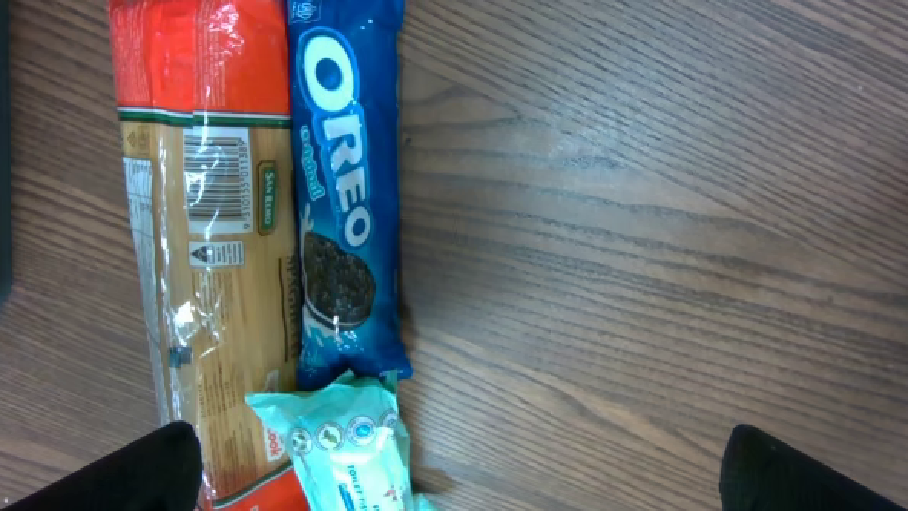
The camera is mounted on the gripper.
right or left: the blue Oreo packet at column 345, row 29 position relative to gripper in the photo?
Left
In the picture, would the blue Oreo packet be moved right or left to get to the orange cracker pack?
Left
